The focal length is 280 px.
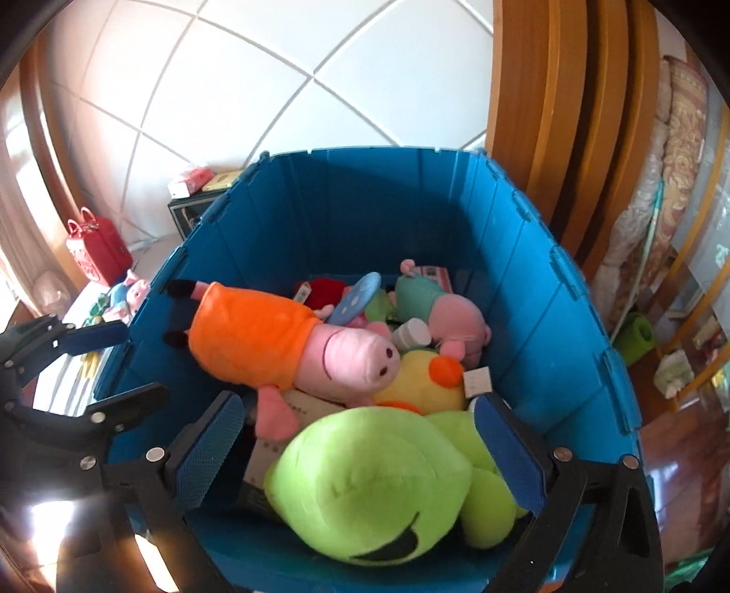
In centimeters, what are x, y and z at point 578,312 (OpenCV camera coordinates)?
(17.6, 0.1, 17.7)

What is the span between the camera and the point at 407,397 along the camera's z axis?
280 millimetres

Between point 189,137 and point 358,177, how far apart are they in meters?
0.581

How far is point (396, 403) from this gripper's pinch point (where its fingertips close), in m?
0.149

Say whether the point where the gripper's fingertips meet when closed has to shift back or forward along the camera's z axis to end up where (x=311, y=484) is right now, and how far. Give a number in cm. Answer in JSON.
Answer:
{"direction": "back", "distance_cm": 1.9}

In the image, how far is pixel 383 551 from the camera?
92 mm

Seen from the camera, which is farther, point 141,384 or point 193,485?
point 141,384

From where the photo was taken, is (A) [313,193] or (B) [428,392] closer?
(B) [428,392]

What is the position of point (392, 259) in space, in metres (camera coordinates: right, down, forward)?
(0.069, -0.109, 0.591)

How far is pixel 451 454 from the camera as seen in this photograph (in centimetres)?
12.6

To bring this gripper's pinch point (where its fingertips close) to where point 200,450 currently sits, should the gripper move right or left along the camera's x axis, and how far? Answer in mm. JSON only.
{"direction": "left", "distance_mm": 52}

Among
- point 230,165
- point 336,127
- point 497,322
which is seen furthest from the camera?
point 230,165

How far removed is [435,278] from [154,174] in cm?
93.7

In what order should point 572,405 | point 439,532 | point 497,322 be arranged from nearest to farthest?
point 439,532
point 572,405
point 497,322

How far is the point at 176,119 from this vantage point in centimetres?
54.6

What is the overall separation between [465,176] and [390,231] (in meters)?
0.184

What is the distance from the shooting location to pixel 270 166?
427 millimetres

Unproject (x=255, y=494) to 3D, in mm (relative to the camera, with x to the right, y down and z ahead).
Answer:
(-100, 175, 214)

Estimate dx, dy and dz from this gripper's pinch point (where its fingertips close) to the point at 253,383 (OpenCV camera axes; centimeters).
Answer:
(-9.3, 2.7, 9.8)

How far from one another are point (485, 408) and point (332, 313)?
207 mm

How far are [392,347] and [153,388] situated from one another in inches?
6.49

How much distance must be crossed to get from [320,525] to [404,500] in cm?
4.3

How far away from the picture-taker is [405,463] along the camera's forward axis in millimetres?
106

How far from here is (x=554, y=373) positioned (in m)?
0.201

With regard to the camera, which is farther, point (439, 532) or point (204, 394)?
point (204, 394)

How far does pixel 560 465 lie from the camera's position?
57 millimetres

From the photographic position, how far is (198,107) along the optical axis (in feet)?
1.745
